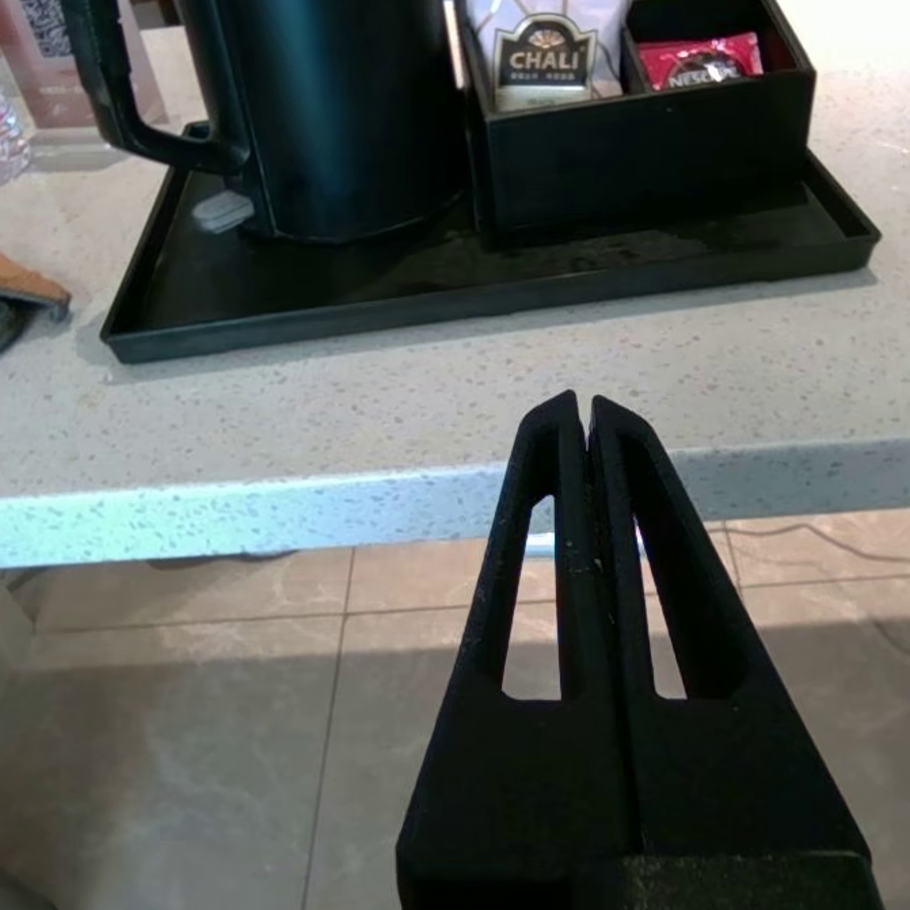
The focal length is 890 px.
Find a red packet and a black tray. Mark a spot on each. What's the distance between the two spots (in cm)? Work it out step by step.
Red packet: pixel (685, 63), depth ~ 48.2 cm
Black tray: pixel (220, 293), depth ~ 44.6 cm
Difference in the image plane ~ 27.5 cm
Depth difference = 48.2 - 44.6 = 3.6 cm
Total distance = sqrt(difference in the image plane**2 + depth difference**2) = sqrt(27.5**2 + 3.6**2) = 27.7 cm
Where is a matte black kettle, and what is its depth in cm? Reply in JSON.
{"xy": [323, 63], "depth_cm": 41.4}
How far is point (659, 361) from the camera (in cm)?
38.3
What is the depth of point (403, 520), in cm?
35.9
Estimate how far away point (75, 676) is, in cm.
139.4
